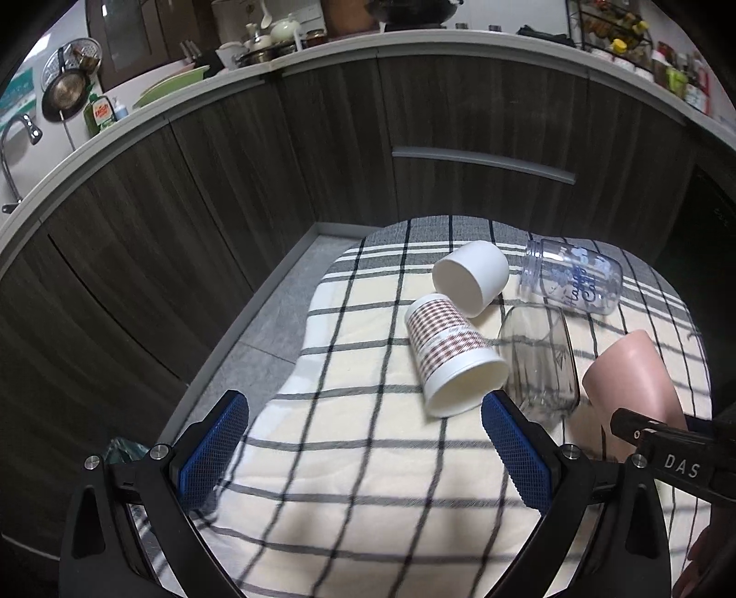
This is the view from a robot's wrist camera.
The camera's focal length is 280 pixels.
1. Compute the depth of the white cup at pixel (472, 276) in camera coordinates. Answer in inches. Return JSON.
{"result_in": 9.7}
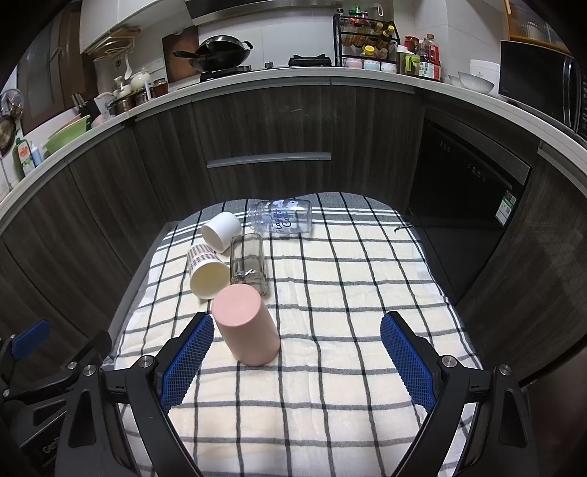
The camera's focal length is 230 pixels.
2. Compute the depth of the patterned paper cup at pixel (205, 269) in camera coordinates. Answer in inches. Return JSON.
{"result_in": 13.2}
